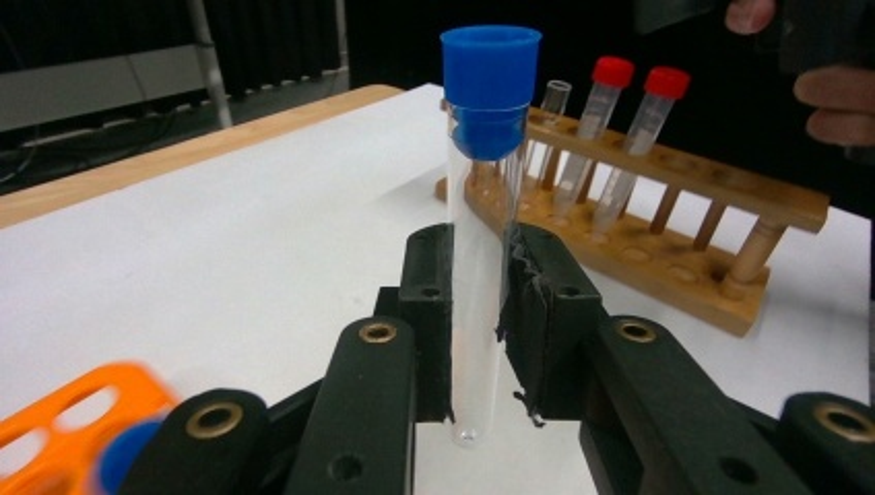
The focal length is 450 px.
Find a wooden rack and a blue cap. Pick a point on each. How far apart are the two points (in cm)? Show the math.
Wooden rack: pixel (702, 279), depth ≈ 29.2 cm
Blue cap: pixel (490, 52), depth ≈ 6.0 cm
Gap in the image plane ≈ 17.3 cm
Depth gap = 29.2 − 6.0 = 23.2 cm
Distance = √(gap in the image plane² + depth gap²) = √(17.3² + 23.2²) = 28.9 cm
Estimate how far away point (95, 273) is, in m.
0.286
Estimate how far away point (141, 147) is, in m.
1.754
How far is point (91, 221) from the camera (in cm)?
32.9
